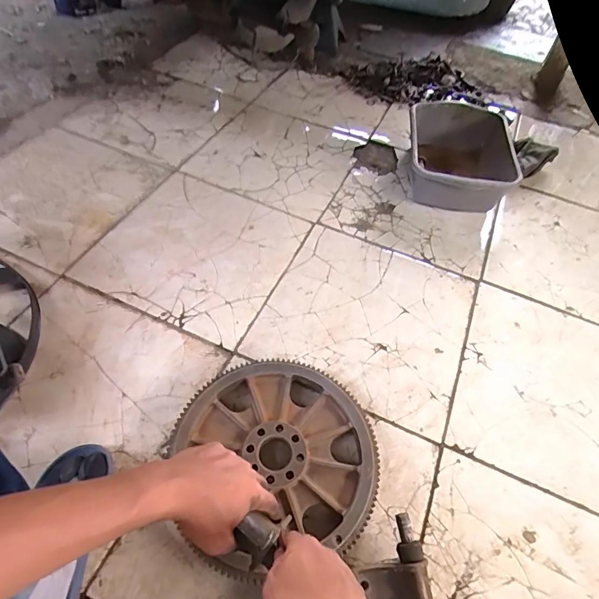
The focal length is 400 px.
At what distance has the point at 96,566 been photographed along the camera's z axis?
560 millimetres

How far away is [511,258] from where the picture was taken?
3.109 feet

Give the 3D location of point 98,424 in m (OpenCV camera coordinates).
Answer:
(-0.334, 0.208, 0.670)

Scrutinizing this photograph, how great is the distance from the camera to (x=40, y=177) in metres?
0.986

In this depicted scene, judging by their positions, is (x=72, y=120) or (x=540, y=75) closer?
(x=72, y=120)

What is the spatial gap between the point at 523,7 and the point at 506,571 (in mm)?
2218

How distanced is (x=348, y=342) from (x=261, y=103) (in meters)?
0.840

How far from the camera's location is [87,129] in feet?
3.452

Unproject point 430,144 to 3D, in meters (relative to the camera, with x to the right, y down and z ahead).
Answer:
(0.360, -0.425, 1.107)

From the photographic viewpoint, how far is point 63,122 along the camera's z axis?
1056 mm

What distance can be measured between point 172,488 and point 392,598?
40.5 cm

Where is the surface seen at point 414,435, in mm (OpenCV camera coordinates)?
(200, 237, 703)

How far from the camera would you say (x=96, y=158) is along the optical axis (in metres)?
1.056

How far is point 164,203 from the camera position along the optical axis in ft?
3.227

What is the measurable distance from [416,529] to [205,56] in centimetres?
134.1

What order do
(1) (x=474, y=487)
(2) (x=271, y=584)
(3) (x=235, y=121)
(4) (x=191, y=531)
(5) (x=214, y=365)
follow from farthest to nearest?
(3) (x=235, y=121), (5) (x=214, y=365), (1) (x=474, y=487), (4) (x=191, y=531), (2) (x=271, y=584)

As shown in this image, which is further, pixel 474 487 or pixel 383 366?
pixel 383 366

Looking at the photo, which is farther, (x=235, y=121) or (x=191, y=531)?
(x=235, y=121)

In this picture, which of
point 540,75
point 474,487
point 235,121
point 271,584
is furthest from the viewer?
point 540,75

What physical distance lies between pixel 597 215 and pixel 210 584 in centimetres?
119.3

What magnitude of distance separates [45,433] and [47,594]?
0.853 ft

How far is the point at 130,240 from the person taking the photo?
929 millimetres

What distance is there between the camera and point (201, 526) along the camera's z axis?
1.168 feet
